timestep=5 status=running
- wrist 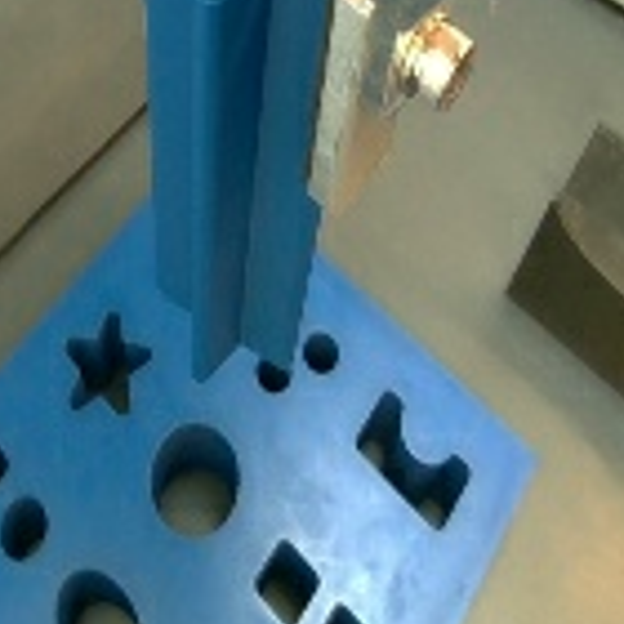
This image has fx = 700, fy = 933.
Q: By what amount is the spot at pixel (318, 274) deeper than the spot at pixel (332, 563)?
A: 0.057 meters
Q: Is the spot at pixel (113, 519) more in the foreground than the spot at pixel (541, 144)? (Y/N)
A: Y
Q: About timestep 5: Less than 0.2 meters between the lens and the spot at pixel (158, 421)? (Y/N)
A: N
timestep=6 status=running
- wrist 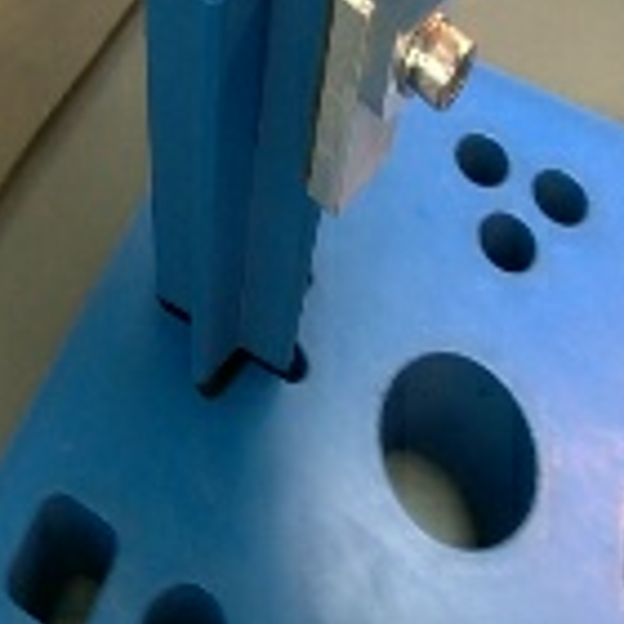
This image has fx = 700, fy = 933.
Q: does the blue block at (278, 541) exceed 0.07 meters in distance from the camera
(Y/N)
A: Y
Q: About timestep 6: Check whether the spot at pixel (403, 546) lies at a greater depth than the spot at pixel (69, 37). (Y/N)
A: N
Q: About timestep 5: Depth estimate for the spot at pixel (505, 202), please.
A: 0.482 meters
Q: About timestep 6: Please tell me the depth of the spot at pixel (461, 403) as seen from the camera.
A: 0.218 meters
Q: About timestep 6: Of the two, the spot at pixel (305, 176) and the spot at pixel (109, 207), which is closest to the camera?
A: the spot at pixel (305, 176)
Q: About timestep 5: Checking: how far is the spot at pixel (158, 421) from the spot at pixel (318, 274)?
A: 0.106 meters
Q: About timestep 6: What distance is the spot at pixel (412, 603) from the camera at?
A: 0.176 meters
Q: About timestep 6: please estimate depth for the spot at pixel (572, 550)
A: 0.188 meters
